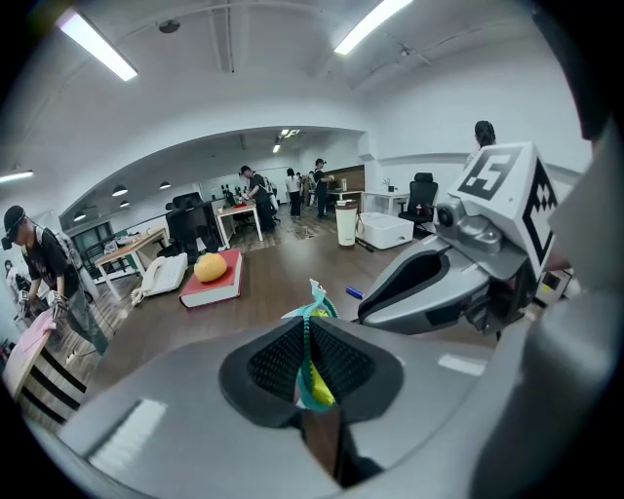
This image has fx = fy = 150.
Which sits in front relative to the camera, the spot at pixel (204, 146) or the spot at pixel (207, 303)? -> The spot at pixel (207, 303).
Which sits in front relative to the camera, the spot at pixel (245, 314) or the spot at pixel (386, 263)? -> The spot at pixel (245, 314).
Which sits in front relative to the camera, the spot at pixel (230, 319) or the spot at pixel (352, 265)? -> The spot at pixel (230, 319).
Quick check: how far is the spot at pixel (352, 265) from the spot at pixel (204, 146)? I need it in centimetres. No need to be exact. -> 626 cm.
depth from camera for the spot at pixel (219, 142)
I need it in centimetres. No need to be exact. -> 413 cm.
Give me the direct distance from the spot at pixel (207, 303) to the spot at pixel (230, 319). I need it in centimetres. No need to be exact. -> 11 cm.
